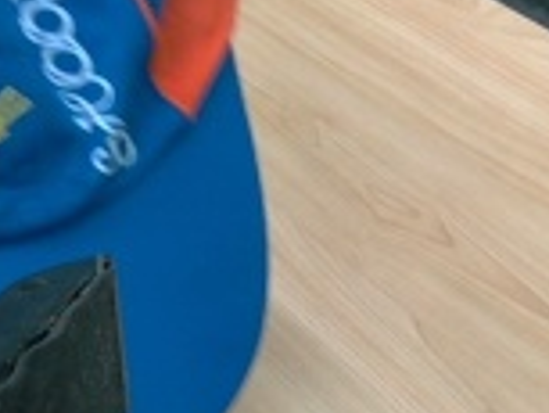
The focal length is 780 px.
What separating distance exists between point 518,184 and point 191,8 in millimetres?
273

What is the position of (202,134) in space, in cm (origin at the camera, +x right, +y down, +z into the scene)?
(-1.9, -1.9, 22.0)

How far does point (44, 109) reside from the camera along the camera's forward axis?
18.8cm

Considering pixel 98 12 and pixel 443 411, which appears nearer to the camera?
pixel 98 12

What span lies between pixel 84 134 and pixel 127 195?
0.020 meters

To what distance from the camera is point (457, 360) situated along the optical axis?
362 millimetres

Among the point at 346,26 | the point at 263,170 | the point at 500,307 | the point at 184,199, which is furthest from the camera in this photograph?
the point at 346,26

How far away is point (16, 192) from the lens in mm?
190

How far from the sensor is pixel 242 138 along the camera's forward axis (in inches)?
9.04

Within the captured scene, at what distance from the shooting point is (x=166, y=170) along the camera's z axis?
0.213 m

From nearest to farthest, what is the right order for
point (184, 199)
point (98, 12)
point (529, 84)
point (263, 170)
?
point (98, 12) → point (184, 199) → point (263, 170) → point (529, 84)

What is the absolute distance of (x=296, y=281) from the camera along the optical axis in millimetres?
395

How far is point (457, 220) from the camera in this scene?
416 millimetres

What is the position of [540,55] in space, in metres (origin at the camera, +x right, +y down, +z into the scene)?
(0.175, -0.099, 0.500)

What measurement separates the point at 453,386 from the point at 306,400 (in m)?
0.069

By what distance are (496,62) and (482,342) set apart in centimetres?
21.1

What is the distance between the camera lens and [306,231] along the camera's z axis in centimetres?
41.6

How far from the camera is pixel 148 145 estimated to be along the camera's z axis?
0.209 m

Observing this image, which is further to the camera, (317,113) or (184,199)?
(317,113)

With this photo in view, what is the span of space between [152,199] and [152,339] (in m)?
0.037

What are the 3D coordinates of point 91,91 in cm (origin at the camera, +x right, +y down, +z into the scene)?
(-4.3, -2.7, 19.6)

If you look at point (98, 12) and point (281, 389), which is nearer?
point (98, 12)

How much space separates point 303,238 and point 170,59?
0.706 ft
